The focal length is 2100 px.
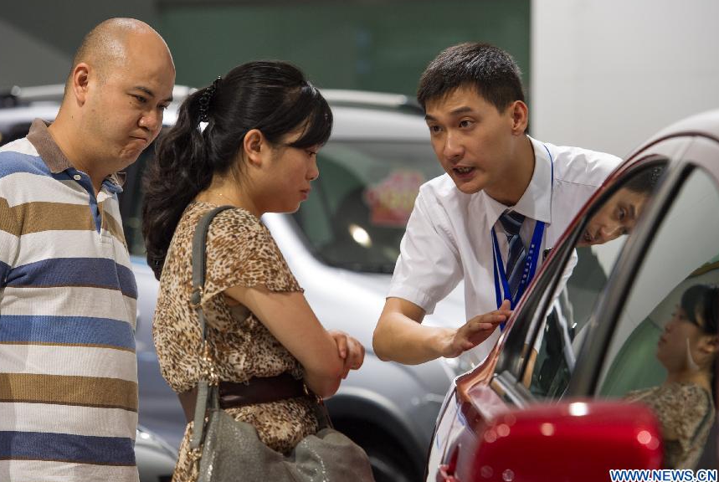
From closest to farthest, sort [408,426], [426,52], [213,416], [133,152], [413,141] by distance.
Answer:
[213,416] < [133,152] < [408,426] < [413,141] < [426,52]

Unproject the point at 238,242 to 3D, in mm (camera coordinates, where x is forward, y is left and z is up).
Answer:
(4123, 237, -2)

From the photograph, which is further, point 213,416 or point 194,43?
point 194,43

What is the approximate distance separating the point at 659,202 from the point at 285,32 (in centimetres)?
1543

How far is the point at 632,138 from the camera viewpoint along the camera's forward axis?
7745mm

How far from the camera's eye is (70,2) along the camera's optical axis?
17669mm

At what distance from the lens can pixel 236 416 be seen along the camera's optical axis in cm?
405

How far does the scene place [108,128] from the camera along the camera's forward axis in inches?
186

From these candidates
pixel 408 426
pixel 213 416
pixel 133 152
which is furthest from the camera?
pixel 408 426

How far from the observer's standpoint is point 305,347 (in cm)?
415

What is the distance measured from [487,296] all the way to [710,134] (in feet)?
8.96

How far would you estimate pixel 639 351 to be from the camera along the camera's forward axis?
2883 mm

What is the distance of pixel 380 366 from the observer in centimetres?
805

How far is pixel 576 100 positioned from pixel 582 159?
2519 mm

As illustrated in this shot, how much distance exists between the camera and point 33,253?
4334 millimetres

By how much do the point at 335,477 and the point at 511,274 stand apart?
1312 millimetres

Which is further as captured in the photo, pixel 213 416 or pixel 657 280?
pixel 213 416

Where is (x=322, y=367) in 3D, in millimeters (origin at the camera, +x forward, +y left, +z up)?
(4219, 74, -255)

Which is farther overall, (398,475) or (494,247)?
(398,475)

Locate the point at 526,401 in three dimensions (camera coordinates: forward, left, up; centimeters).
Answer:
(337, -27, -26)

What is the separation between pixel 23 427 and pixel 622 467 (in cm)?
217

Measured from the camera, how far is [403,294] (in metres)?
5.54

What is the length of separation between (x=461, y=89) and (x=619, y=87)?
2.68 metres
